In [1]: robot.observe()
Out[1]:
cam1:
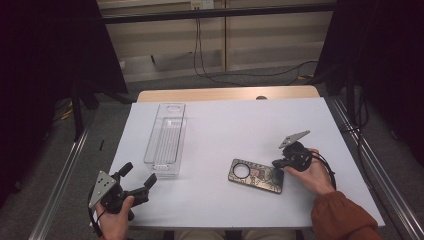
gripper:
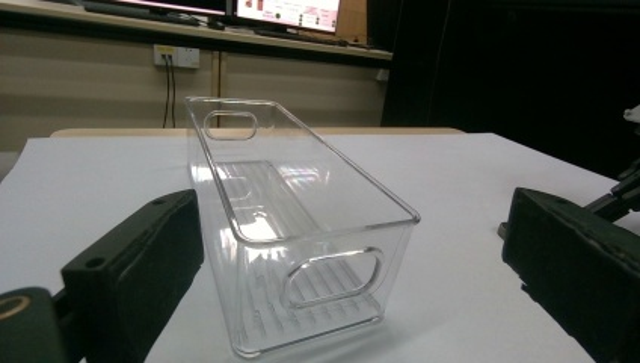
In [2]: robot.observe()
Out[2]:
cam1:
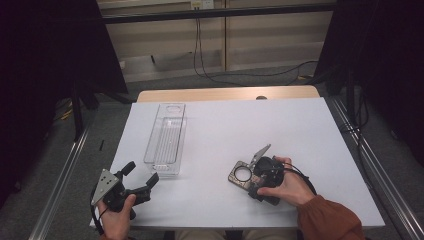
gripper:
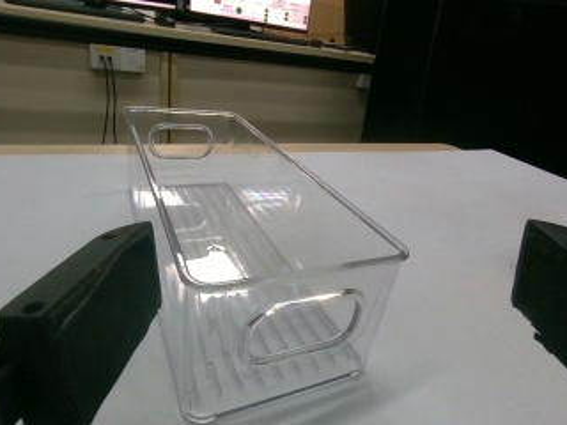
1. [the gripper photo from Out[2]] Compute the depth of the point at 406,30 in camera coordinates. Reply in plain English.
Estimated at 1428 mm.
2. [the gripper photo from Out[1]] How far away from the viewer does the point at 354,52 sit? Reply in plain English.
That's 1397 mm.
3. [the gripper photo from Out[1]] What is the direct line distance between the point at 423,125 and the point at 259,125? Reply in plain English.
Around 1465 mm.
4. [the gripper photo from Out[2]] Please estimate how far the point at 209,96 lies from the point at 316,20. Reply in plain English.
I get 987 mm.
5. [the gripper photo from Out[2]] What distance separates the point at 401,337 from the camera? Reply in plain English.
That's 221 mm.
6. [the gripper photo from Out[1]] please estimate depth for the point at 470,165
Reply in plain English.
I'd estimate 500 mm.
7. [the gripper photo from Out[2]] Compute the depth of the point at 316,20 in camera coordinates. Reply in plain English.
I'd estimate 2167 mm.
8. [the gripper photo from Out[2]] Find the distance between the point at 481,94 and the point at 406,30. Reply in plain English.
396 mm
